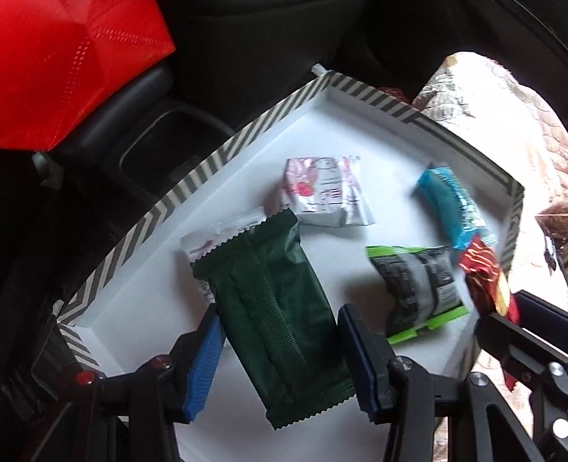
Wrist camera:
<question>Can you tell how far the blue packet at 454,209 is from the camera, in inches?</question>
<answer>Maybe 6.9 inches.</answer>
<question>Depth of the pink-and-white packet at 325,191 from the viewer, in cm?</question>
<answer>The camera is 18.8 centimeters from the pink-and-white packet at 325,191.</answer>
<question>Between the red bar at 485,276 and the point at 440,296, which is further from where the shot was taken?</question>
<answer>Farther: the point at 440,296</answer>
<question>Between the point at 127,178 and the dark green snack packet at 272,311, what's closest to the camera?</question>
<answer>That's the dark green snack packet at 272,311.</answer>
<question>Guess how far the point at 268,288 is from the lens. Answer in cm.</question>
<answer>The point at 268,288 sits about 11.1 centimeters away.</answer>
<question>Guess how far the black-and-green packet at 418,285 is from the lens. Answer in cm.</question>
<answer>Approximately 14.4 centimeters.</answer>
